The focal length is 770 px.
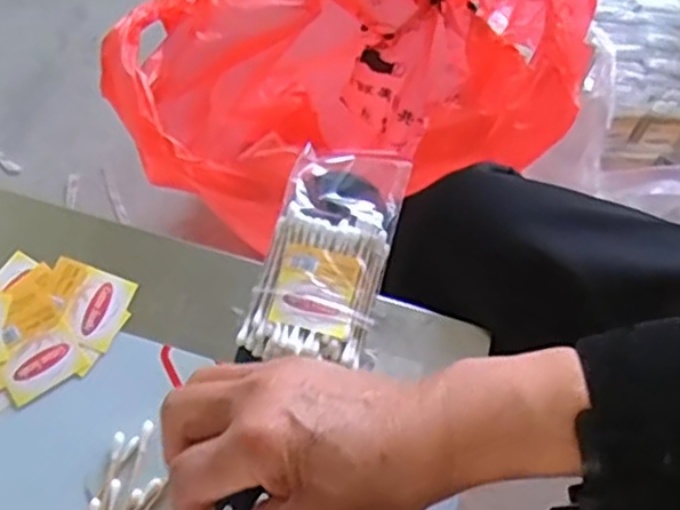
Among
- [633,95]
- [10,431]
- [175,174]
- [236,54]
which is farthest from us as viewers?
[633,95]

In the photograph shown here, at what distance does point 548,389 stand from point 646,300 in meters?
0.106

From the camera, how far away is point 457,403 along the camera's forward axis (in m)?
0.301

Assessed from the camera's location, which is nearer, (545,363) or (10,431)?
(545,363)

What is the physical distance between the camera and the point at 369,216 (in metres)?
0.410

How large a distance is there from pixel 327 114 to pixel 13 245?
61.4 centimetres

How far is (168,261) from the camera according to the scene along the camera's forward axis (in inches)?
16.02

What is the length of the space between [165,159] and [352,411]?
1.260 ft

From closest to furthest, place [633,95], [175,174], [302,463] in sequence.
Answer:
[302,463], [175,174], [633,95]

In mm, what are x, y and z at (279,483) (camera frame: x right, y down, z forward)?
(-23, 88, 298)

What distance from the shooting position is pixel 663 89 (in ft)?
2.715

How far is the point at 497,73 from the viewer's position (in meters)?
0.720

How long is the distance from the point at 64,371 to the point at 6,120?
2.169 feet

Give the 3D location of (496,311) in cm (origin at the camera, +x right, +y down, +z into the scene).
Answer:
(8.2, 3.0, 40.4)

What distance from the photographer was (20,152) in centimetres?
92.6

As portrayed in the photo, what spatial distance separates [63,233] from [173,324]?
0.078 metres

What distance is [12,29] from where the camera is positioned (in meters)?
1.006

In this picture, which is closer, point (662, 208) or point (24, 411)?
point (24, 411)

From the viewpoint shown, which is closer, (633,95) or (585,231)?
(585,231)

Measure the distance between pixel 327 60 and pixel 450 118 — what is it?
1.026ft

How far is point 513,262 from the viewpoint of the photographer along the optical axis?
0.394 m

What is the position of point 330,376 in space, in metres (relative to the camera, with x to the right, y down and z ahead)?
(-0.004, 0.051, 0.320)

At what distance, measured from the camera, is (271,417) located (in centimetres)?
29.8
